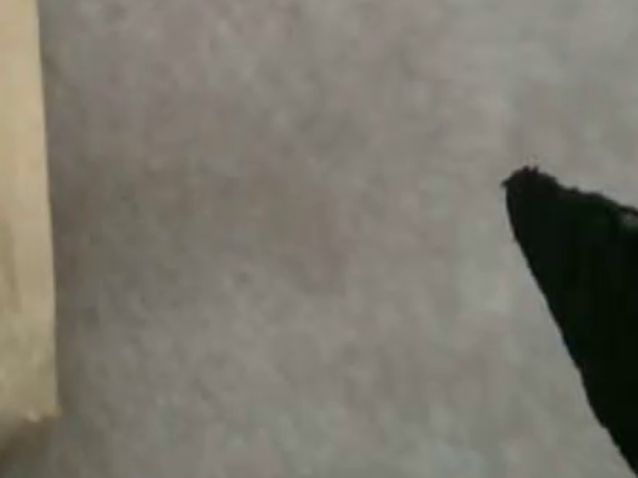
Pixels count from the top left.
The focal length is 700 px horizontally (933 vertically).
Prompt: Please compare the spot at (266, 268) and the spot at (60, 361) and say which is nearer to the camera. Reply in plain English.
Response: The nearer one is the spot at (60, 361).

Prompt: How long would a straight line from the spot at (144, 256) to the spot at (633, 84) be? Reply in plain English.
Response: Roughly 266 mm in a straight line.

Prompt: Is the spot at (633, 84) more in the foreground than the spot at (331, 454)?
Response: no

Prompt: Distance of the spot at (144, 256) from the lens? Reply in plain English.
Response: The spot at (144, 256) sits about 251 mm away.

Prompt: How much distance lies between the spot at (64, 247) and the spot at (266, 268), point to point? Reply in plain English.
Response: Approximately 78 mm.

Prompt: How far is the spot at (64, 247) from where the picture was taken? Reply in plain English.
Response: Maybe 237 mm.

